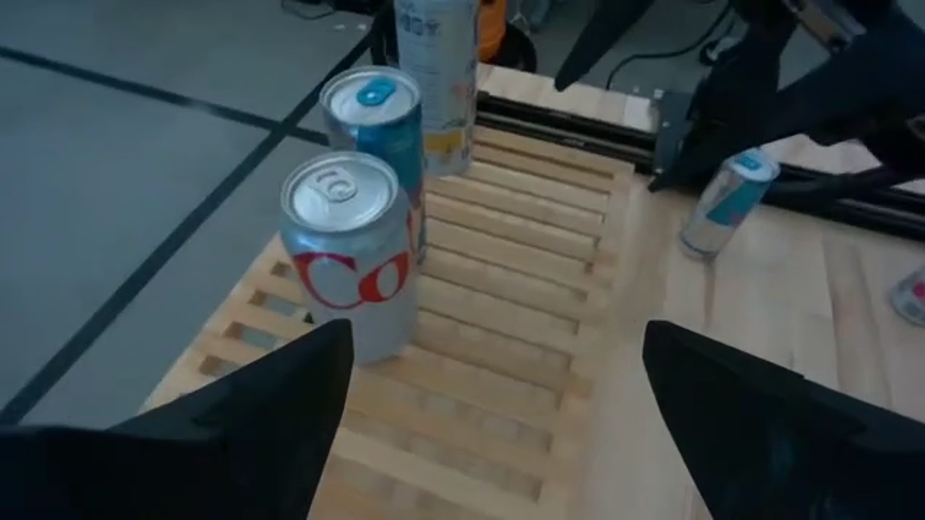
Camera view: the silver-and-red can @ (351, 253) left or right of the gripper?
left
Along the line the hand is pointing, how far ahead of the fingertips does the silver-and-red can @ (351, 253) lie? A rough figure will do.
4 inches
